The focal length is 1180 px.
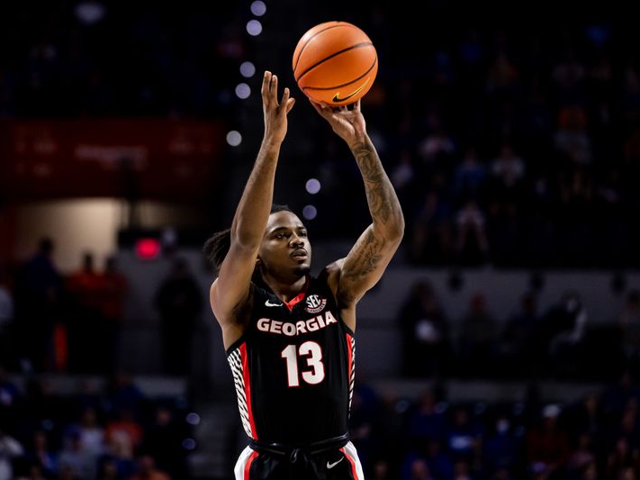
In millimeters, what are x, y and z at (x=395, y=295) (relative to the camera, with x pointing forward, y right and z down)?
(16568, 1064, 786)

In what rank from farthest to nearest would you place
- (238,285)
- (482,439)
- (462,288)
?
(462,288), (482,439), (238,285)

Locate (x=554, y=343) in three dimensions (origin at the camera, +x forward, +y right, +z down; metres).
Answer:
(15.68, 3.12, 1.38)

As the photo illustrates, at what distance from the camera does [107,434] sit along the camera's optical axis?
13.5 m

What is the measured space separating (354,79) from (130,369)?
36.5ft

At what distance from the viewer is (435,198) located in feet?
54.2

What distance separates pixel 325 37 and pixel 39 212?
14.1m

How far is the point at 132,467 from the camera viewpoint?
1317cm

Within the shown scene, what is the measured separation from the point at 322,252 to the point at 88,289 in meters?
3.24

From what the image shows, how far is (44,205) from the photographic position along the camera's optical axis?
19407 mm

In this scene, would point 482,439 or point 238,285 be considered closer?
point 238,285

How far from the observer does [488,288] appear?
16617 mm

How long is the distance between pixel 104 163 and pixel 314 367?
13.3 metres

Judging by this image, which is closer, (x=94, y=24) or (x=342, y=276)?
(x=342, y=276)

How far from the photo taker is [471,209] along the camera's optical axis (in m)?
16.3

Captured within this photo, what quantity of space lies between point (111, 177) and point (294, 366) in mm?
13298

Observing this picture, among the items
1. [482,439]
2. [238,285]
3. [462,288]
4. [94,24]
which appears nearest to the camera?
[238,285]

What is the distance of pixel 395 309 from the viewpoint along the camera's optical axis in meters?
16.6

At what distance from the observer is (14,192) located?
18.6 m

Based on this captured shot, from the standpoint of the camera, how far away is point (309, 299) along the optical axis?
605 centimetres

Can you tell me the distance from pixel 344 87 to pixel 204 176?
1262 centimetres

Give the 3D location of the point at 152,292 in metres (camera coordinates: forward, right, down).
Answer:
(16.81, -2.39, 0.74)
